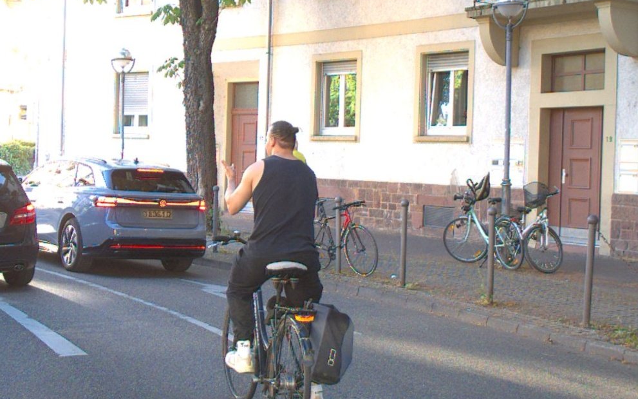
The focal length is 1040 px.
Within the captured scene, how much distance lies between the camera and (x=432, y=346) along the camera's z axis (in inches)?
362

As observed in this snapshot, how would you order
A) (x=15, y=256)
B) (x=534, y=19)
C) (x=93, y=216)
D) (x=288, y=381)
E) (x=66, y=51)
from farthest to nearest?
(x=66, y=51) > (x=534, y=19) > (x=93, y=216) > (x=15, y=256) > (x=288, y=381)

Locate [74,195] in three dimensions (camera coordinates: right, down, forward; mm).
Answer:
(-3399, -50, 14253)

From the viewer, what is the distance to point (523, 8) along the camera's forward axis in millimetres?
15015

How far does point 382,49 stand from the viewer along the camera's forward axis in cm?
2122

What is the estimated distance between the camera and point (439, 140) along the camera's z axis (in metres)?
20.1

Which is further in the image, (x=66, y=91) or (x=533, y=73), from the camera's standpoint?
(x=66, y=91)

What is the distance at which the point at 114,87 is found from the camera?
26940 millimetres

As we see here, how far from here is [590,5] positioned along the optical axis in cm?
1660

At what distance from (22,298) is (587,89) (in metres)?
10.2

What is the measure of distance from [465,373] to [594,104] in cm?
1045

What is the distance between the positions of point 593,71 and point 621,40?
59.9 inches

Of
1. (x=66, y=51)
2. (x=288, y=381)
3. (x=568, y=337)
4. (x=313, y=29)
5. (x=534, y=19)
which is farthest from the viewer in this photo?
(x=66, y=51)

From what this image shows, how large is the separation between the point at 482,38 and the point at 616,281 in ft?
21.4

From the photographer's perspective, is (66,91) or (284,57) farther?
(66,91)

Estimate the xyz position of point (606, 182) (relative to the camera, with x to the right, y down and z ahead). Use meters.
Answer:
(4.61, -0.27, 17.06)

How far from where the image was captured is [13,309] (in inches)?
409

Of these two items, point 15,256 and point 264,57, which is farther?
point 264,57

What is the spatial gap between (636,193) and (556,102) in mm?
2257

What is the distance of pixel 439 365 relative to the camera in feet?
27.1

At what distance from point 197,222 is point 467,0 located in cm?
796

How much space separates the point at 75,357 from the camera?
8.04 metres

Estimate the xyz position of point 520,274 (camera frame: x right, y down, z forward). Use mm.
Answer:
(2669, 949, 14092)
